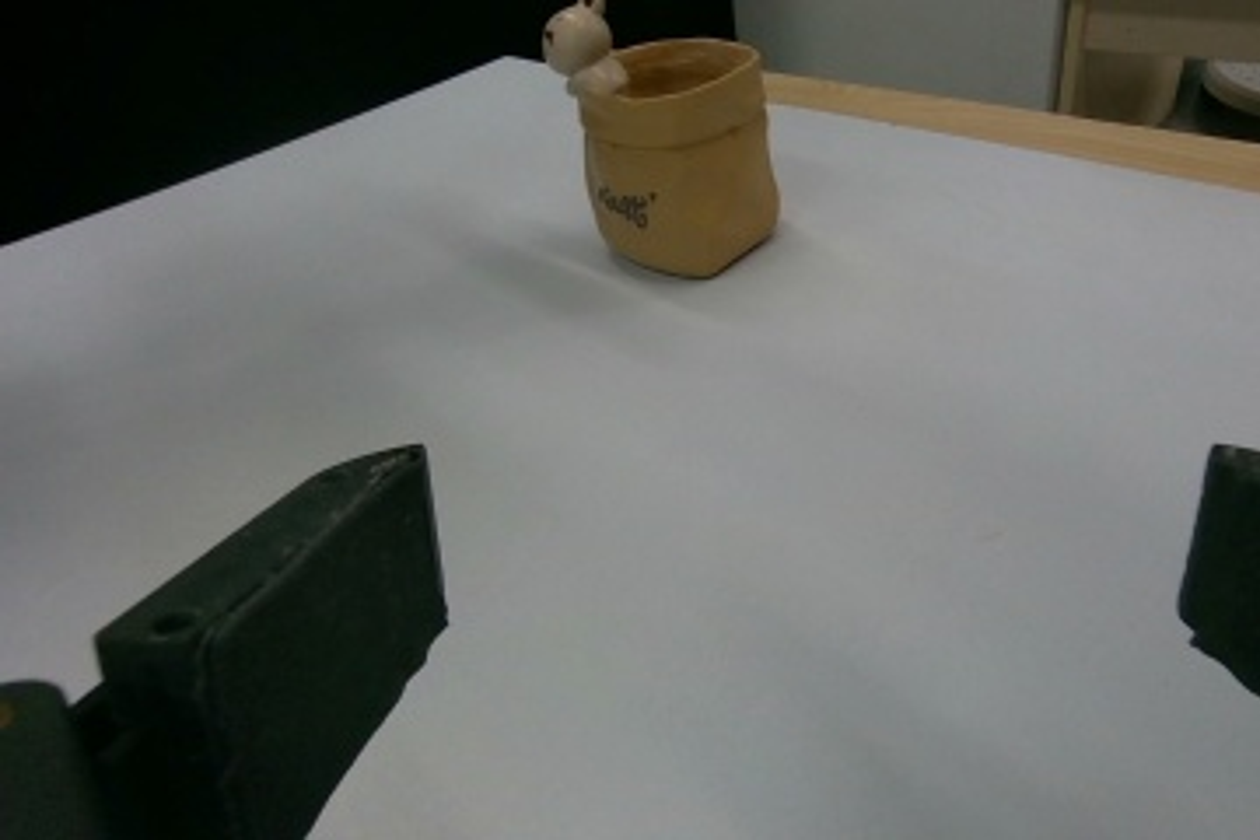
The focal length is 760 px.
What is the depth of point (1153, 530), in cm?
19.4
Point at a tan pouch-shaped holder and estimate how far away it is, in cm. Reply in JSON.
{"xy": [684, 187], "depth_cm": 29.4}
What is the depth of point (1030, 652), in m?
0.173
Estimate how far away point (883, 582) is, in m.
0.193
